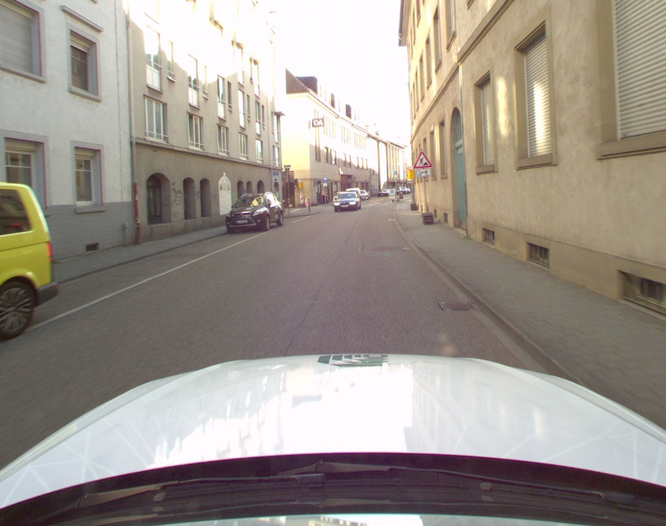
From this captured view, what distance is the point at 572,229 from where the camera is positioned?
6.04 metres

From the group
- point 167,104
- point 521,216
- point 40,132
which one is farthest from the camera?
point 167,104

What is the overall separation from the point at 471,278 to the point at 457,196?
846 cm

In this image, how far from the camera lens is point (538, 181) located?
7.00 metres

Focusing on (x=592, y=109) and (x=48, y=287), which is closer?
(x=592, y=109)

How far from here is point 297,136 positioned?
151 ft

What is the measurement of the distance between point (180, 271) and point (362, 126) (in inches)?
2722

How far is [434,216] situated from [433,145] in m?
3.31

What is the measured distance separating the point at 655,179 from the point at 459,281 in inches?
131

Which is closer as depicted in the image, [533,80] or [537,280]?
[537,280]

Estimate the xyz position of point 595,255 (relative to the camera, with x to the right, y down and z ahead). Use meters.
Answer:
(3.37, -0.11, 5.46)

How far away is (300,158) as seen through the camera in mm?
46356

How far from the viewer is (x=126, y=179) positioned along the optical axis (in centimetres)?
1393

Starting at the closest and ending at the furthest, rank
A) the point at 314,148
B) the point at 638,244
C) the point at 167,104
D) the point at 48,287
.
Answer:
the point at 638,244, the point at 48,287, the point at 167,104, the point at 314,148

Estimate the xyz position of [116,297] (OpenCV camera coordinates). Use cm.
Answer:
(-357, 51, 745)

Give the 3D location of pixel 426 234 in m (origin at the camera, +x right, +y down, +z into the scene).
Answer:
(3.05, -0.94, 13.94)

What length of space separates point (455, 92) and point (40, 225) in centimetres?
1134

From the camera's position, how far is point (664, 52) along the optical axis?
13.2 feet

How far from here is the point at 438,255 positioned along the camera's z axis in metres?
9.36

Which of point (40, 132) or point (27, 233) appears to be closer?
point (27, 233)

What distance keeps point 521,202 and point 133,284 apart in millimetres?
7411

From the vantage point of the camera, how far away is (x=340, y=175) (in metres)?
61.5

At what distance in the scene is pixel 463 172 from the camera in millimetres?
13653
